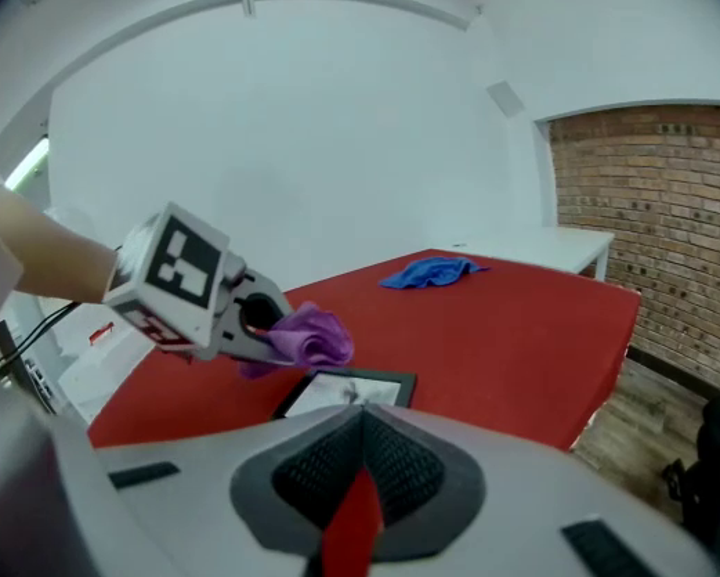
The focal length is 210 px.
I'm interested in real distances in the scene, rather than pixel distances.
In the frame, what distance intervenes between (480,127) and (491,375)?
1300mm

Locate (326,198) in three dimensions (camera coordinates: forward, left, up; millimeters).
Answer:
(756, 124, 341)

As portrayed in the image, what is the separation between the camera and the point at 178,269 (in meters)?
0.108

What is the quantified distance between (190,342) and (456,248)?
3.072 ft

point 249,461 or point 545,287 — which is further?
point 545,287

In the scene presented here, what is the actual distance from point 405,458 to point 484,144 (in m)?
1.392

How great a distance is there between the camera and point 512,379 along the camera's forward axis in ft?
0.679

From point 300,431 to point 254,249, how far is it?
0.761m

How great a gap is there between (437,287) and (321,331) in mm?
376

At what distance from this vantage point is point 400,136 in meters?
0.787

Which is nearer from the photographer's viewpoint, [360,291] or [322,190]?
[360,291]

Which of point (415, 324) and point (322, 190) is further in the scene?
point (322, 190)

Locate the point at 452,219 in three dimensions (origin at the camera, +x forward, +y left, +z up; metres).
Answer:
(0.961, -0.454, 0.344)

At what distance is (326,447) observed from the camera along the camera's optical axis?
0.069m

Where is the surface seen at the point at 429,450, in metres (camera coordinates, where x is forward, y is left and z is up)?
(0.058, -0.024, -0.055)

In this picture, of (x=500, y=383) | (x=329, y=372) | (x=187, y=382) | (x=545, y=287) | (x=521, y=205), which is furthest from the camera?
(x=521, y=205)

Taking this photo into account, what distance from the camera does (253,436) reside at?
6.3 cm

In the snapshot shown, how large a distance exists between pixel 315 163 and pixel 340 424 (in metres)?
0.836

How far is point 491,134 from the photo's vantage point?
936 mm

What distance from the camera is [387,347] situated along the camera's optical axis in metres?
0.327

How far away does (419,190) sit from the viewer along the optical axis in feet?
2.856

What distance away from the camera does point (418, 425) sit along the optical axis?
0.246 ft

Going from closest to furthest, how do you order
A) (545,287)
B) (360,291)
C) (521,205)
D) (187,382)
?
1. (187,382)
2. (545,287)
3. (360,291)
4. (521,205)
